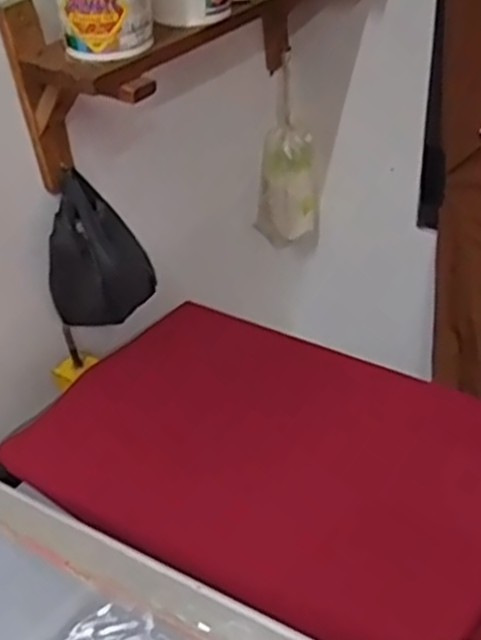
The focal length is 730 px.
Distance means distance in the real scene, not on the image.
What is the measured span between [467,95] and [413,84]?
0.087m

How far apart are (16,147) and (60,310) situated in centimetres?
24.9

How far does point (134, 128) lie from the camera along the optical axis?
1.472 meters

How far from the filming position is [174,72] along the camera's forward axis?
141.8 cm

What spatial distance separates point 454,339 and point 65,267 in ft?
2.637

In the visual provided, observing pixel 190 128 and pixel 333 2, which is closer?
pixel 333 2

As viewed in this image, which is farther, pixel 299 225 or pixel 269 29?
pixel 299 225

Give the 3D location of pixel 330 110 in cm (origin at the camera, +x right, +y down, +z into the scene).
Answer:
(16.6, -38.5, 138.3)

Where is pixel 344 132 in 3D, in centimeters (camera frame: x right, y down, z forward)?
(19.3, -34.9, 139.9)

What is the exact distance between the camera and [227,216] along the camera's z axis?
155.4 cm

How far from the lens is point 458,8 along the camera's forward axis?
3.895 feet

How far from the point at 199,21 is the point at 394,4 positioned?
1.295 feet

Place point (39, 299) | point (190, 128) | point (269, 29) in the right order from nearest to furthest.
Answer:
point (39, 299)
point (269, 29)
point (190, 128)

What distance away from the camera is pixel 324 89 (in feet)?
4.467

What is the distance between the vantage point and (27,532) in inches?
31.56

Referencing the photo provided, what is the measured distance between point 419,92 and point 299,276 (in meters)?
0.511

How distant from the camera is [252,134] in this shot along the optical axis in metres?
1.462

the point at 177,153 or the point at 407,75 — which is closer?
the point at 407,75

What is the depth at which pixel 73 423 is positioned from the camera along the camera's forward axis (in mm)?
1006

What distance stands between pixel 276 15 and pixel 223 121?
228mm

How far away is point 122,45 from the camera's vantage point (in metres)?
0.858

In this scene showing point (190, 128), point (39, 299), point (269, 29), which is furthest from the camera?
point (190, 128)

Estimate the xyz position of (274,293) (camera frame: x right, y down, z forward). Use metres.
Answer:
(0.076, -0.059, 1.661)
